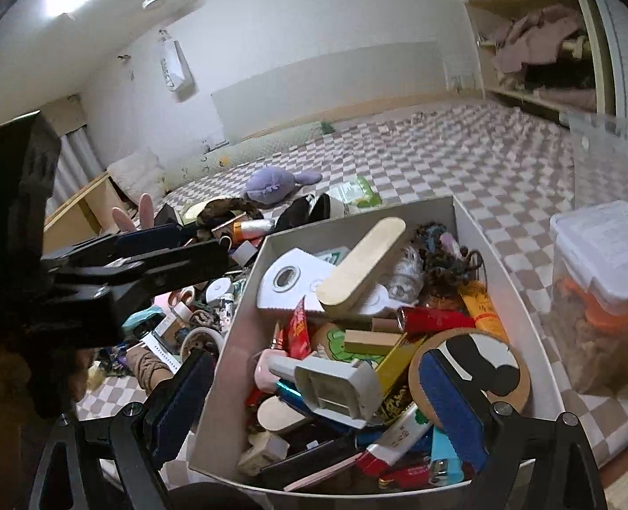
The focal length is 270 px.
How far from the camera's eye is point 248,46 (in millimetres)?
1002

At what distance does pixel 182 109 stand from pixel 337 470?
61.50 inches

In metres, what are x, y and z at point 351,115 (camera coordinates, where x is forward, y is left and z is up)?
(1.228, -0.181, 0.698)

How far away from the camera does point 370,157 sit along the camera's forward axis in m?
0.81

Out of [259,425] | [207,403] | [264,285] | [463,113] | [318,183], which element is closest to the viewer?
[207,403]

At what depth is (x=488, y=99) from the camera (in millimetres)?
1041

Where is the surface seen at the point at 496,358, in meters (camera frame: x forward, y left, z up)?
(0.160, -0.137, -0.075)

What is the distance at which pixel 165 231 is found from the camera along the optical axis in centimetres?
19.5

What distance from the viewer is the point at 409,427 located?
155mm

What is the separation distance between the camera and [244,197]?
0.73 m

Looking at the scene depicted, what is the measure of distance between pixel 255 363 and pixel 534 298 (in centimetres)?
35.1

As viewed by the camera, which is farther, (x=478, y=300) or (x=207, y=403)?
(x=478, y=300)

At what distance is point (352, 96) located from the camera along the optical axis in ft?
3.84

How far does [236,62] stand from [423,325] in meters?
1.40

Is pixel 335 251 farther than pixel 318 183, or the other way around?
pixel 318 183

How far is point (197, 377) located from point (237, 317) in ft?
0.58

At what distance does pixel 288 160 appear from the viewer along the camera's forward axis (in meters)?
1.05

